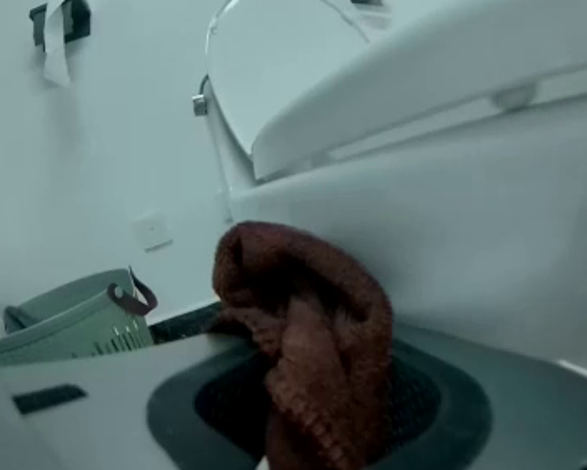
(1) Depth to the dark red cloth at (309, 352), please.
Options: 71 mm | 12 mm | 21 mm | 39 mm
Solution: 71 mm
(2) Give me the depth of the spot at pixel (179, 272).
Options: 736 mm | 1517 mm
Solution: 736 mm
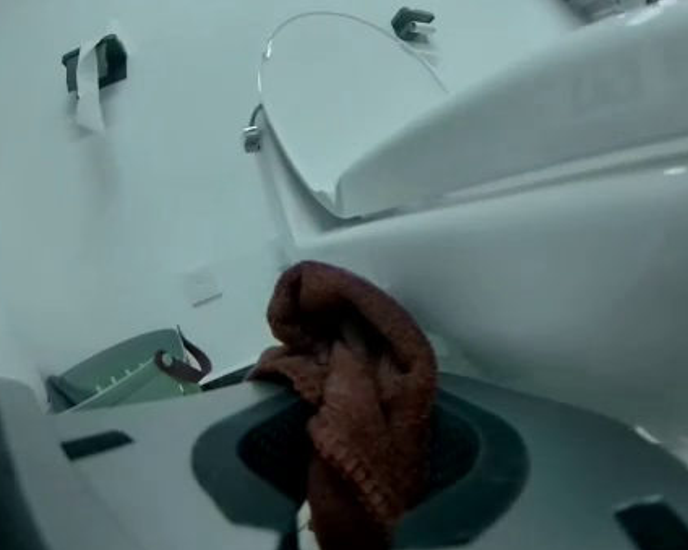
(3) Depth to the spot at pixel (395, 60), please.
Options: 238 mm | 367 mm
Solution: 367 mm
(4) Give me the depth of the spot at pixel (401, 30).
Options: 947 mm | 1371 mm | 655 mm
Solution: 655 mm
